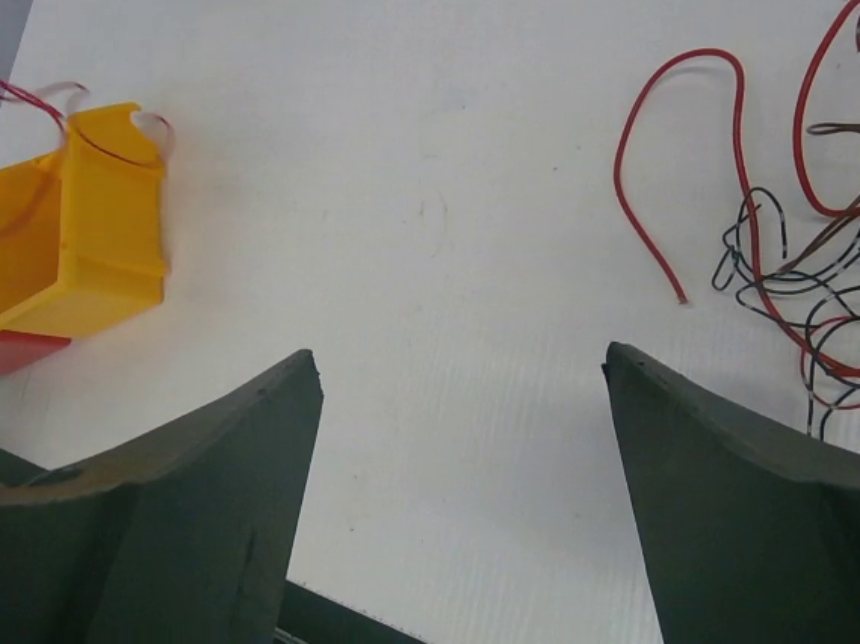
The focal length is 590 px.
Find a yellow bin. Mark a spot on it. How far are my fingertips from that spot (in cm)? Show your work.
Where the fingertips would meet: pixel (459, 356), depth ~ 14.9 cm
Yellow bin: pixel (82, 266), depth ~ 39.8 cm
Forward = object depth - fingertip depth = 39.8 - 14.9 = 24.9 cm
Right of the fingertips ~ -25.8 cm
Down from the fingertips ~ -3.1 cm
Straight-line distance = sqrt(forward**2 + right**2 + down**2) = sqrt(24.9**2 + (-25.8)**2 + (-3.1)**2) = 36.0 cm
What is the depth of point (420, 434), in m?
0.337
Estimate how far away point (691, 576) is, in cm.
9.5
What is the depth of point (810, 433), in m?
0.259
